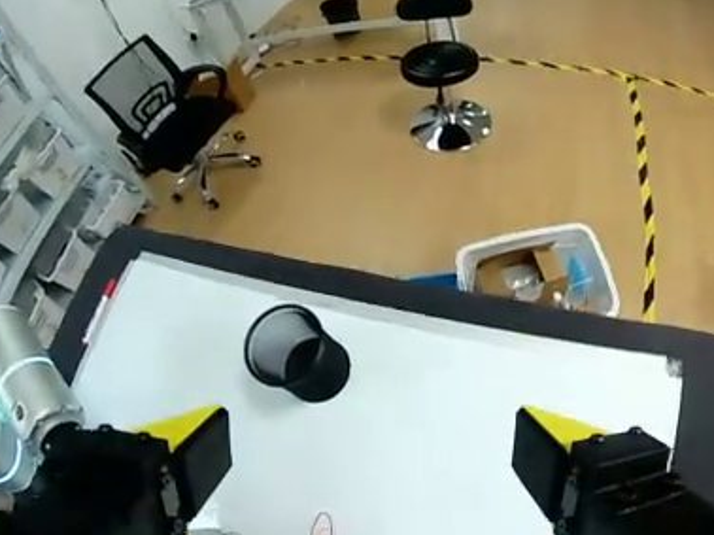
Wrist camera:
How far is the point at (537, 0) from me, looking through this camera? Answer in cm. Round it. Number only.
224

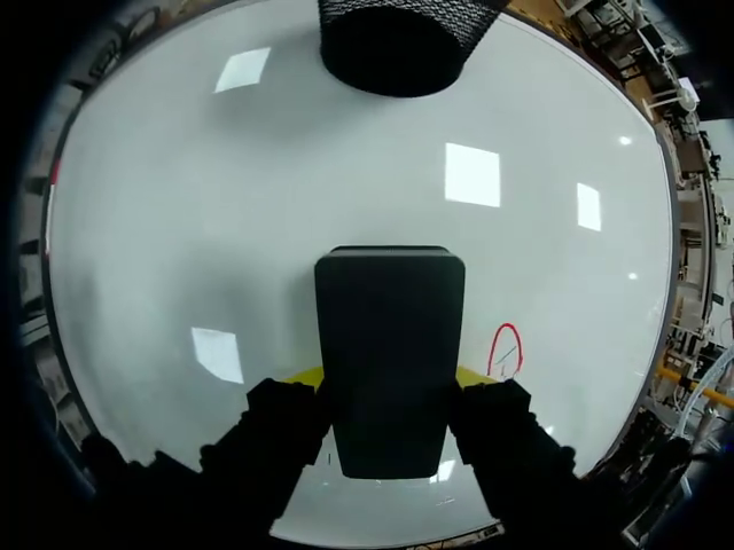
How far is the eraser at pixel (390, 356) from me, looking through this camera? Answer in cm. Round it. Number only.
8

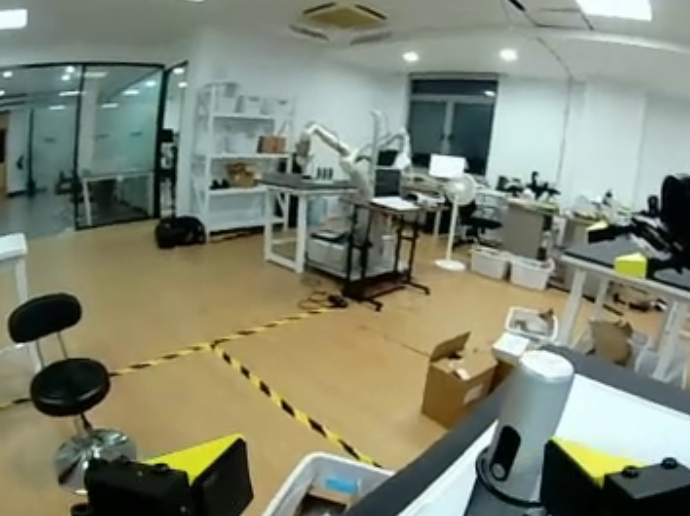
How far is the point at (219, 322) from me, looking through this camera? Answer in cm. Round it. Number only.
261

